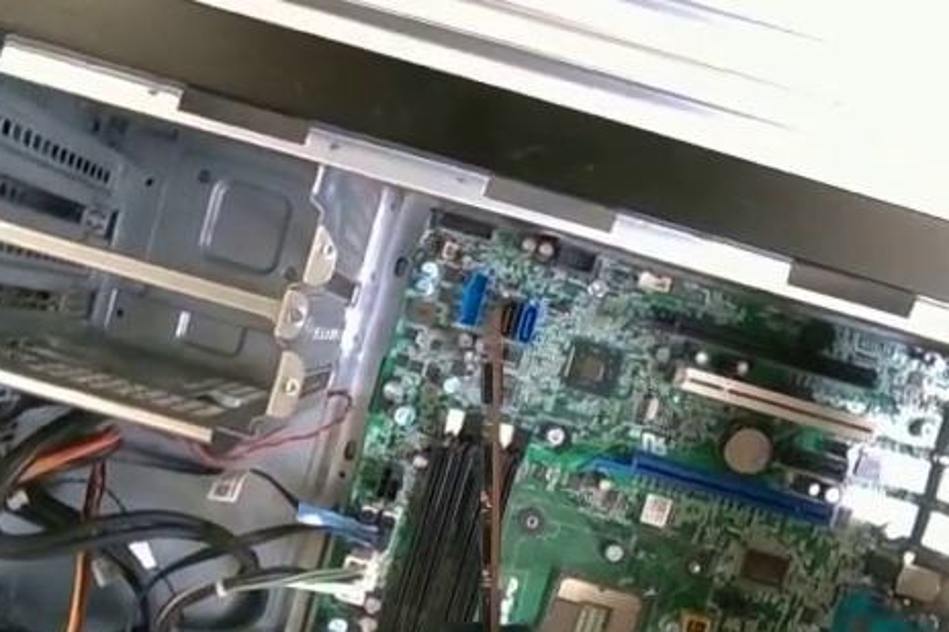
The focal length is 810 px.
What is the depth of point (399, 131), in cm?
18.8
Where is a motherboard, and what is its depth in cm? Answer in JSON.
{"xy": [722, 444], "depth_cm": 34.9}
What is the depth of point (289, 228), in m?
0.36
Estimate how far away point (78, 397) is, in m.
0.22
